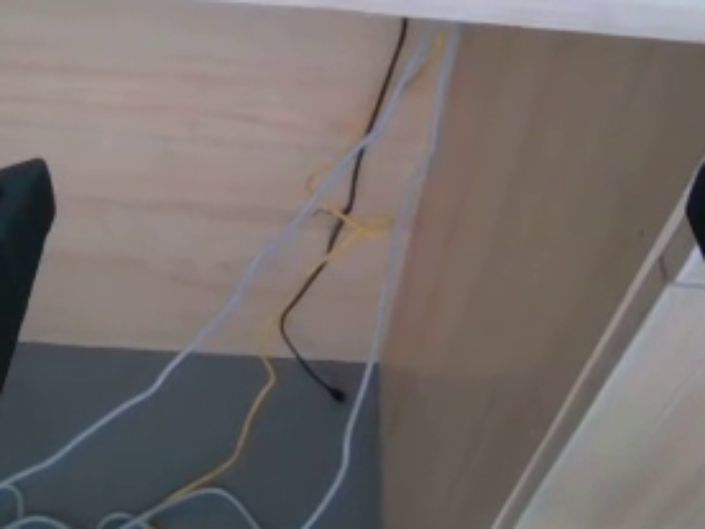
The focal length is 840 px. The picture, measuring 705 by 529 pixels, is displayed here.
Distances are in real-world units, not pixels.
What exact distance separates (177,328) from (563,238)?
80.4cm

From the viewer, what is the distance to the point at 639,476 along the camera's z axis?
0.54 m

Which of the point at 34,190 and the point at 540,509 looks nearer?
the point at 34,190

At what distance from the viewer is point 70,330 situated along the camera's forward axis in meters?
1.24

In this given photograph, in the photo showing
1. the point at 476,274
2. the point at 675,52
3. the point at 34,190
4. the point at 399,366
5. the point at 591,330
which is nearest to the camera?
the point at 34,190

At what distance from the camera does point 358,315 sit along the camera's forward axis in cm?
119.1

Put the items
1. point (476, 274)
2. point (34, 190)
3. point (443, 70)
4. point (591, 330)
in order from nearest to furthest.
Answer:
1. point (34, 190)
2. point (591, 330)
3. point (476, 274)
4. point (443, 70)

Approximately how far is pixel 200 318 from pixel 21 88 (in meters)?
0.43

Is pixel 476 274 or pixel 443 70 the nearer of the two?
pixel 476 274

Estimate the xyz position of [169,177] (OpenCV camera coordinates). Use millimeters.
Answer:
(-222, -104, 1007)

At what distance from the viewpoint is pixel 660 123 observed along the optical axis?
41.0 centimetres

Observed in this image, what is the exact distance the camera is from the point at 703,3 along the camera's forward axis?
0.907 feet

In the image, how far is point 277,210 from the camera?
1.05 meters

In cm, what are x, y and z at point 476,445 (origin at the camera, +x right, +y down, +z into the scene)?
(10.1, 15.0, 71.2)

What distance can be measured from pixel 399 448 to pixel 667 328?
668mm

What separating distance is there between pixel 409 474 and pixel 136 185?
18.51 inches

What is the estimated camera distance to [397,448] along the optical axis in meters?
1.07

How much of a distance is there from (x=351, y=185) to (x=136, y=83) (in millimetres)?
277

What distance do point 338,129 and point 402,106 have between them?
0.264ft

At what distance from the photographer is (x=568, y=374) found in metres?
0.51

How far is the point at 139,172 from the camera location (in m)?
1.00

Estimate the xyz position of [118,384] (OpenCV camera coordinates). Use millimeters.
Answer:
(-343, 176, 1228)

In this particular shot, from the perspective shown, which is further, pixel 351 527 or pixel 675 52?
pixel 351 527
